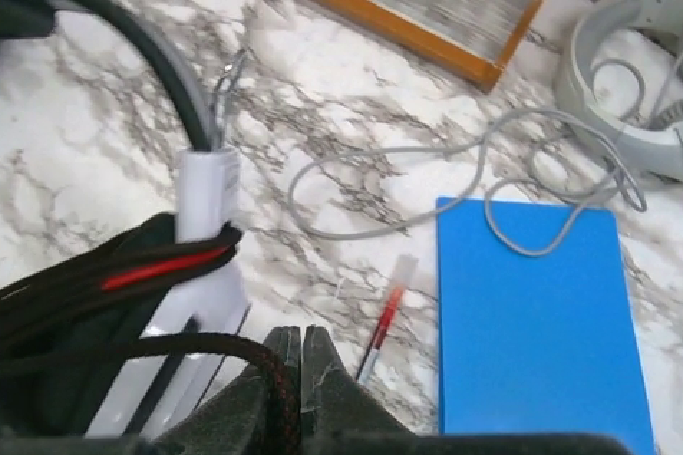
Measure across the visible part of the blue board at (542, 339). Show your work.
Physical size ≈ 16.2 cm
Edges: (440, 341), (635, 339)
Size in pixels = √((635 - 440)² + (341 - 339)²) = 195 px
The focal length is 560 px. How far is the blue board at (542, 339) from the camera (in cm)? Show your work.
Distance = focal length · physical size / size in pixels = 560 · 16.2 / 195 = 46.5 cm
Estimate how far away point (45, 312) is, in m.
0.193
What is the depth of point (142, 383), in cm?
19.7
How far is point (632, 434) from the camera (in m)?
0.423
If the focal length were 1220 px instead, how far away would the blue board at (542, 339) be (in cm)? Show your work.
Distance = focal length · physical size / size in pixels = 1220 · 16.2 / 195 = 101.4 cm
